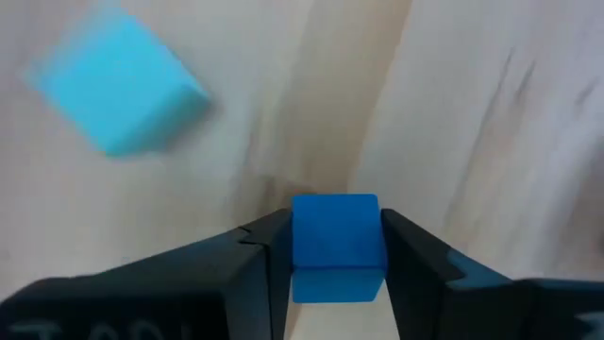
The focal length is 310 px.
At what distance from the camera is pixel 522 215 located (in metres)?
0.13

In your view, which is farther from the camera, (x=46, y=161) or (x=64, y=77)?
(x=46, y=161)

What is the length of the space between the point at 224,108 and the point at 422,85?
7.9 cm

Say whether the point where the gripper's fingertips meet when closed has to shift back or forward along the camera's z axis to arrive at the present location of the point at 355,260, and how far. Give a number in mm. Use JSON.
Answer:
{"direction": "back", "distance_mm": 18}

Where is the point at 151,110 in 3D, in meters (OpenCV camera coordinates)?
(-0.044, -0.018, 0.087)

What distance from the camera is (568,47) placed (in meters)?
0.13

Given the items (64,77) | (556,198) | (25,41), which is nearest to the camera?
(64,77)

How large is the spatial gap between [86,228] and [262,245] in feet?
0.29

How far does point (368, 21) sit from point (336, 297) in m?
0.10

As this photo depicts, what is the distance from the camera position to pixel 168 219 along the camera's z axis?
0.12m

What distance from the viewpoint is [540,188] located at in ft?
0.43

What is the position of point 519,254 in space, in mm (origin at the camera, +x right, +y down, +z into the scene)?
(95, 36, 133)

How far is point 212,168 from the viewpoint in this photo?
119 mm

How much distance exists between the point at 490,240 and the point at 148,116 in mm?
140

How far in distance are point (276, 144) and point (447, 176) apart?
7.2 centimetres

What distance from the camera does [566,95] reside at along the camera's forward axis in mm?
129

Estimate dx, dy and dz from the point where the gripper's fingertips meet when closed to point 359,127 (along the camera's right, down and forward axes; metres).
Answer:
(0.012, -0.037, 0.013)

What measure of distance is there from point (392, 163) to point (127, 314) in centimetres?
10.8

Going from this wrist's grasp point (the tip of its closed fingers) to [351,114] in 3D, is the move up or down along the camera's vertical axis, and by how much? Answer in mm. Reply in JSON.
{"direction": "up", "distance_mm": 42}

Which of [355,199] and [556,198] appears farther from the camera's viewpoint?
[556,198]

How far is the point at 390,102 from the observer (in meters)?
0.12

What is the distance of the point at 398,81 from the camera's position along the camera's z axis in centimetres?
12.2

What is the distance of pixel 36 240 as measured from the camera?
0.12m

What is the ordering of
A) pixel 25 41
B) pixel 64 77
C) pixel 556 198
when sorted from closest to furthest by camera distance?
pixel 64 77 < pixel 25 41 < pixel 556 198

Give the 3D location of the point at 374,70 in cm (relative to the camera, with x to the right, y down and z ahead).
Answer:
(2.7, -4.1, 12.1)

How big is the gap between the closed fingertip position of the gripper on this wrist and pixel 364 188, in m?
0.02
